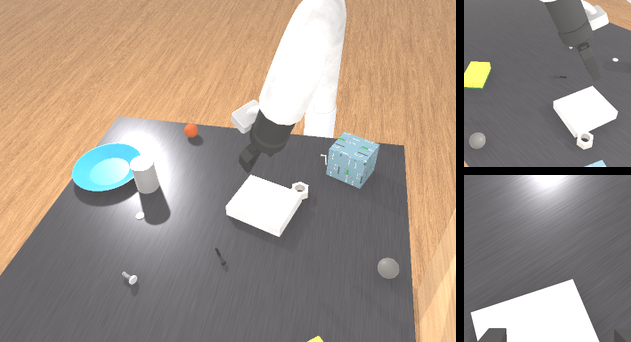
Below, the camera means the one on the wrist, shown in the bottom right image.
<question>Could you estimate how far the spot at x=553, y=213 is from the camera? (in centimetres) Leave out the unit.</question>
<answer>32.3</answer>
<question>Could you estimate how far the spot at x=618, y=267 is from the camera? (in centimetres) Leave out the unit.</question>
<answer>30.2</answer>
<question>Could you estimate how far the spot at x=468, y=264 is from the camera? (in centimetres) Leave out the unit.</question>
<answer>27.7</answer>
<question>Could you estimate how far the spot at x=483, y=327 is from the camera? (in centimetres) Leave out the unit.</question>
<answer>22.2</answer>
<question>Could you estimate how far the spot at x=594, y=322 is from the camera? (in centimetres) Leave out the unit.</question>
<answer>26.9</answer>
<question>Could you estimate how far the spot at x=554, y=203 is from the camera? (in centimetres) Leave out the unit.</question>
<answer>33.0</answer>
